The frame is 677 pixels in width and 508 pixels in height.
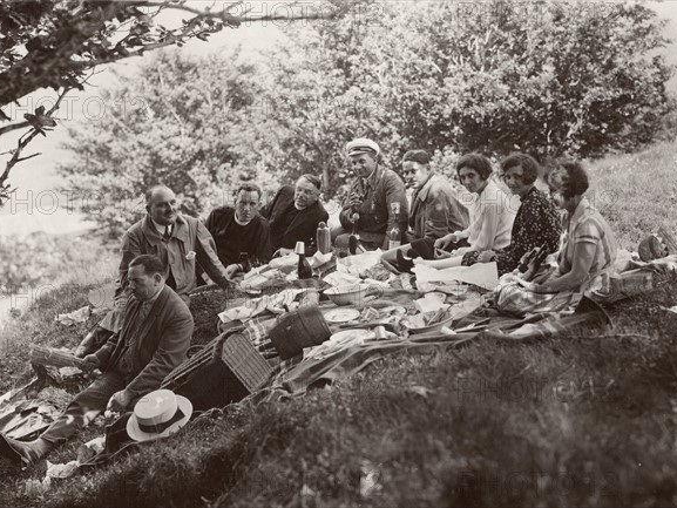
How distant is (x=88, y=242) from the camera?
3224cm

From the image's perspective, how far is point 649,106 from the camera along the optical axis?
1938cm

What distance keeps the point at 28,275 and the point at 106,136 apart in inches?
489

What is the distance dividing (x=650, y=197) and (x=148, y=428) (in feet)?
29.2

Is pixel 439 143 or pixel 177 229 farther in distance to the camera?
pixel 439 143

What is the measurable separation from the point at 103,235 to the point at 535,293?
30.3 meters

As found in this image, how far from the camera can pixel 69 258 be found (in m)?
28.5

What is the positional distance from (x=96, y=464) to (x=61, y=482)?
329 millimetres

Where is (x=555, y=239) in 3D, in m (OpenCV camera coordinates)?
(1.92, -0.12, 5.80)

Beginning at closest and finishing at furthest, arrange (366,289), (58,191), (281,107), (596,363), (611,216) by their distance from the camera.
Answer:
1. (596,363)
2. (366,289)
3. (611,216)
4. (281,107)
5. (58,191)

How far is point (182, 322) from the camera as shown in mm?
5753

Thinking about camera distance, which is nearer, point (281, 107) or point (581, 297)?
point (581, 297)

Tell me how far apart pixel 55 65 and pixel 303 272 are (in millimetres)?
4639

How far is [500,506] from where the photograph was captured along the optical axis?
9.02 ft

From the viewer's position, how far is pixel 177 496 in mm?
3909

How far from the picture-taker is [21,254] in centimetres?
2251

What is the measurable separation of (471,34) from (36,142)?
37719 millimetres

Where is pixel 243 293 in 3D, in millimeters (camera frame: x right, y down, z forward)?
(-1067, 448, 7362)

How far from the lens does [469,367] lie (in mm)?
3805

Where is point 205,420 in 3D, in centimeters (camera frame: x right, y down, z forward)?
(-94, 119, 467)

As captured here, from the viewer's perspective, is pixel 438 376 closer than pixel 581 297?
Yes

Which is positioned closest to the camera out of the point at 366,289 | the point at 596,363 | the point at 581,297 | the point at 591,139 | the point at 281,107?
the point at 596,363

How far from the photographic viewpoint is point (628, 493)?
99.0 inches
